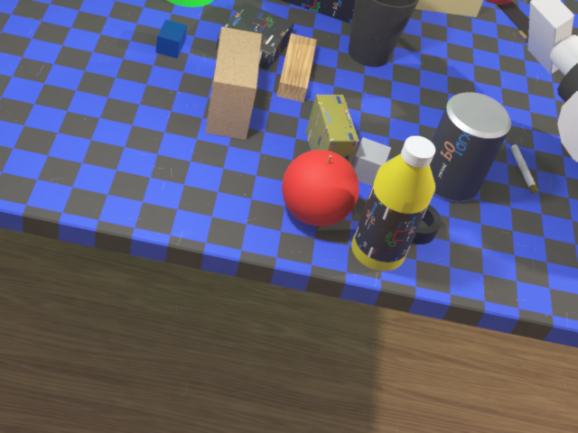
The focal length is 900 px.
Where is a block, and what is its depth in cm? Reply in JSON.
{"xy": [296, 68], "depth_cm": 113.0}
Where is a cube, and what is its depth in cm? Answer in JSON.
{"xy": [369, 160], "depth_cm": 102.4}
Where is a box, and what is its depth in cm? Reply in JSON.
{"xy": [332, 126], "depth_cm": 100.9}
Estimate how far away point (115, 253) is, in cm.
179.7
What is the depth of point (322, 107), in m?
1.028
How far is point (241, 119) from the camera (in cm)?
103.5
